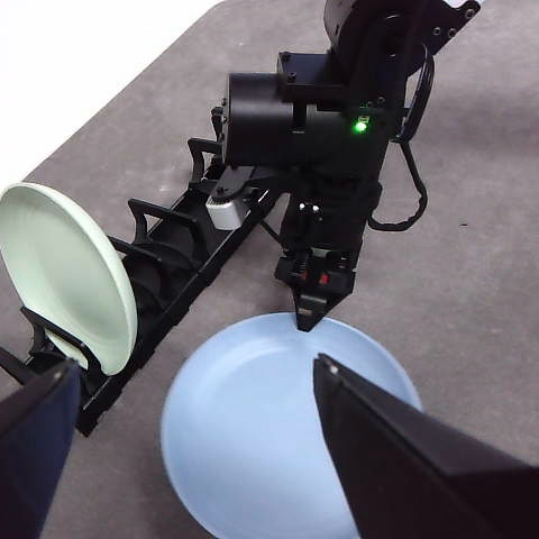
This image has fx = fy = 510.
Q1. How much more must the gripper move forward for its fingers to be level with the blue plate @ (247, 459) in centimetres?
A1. About 19.6 centimetres

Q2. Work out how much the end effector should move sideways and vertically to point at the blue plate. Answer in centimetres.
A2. 3.8 centimetres to the right; 19.7 centimetres down

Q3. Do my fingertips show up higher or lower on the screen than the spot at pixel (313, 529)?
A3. Higher

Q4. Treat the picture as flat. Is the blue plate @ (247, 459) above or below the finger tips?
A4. Below

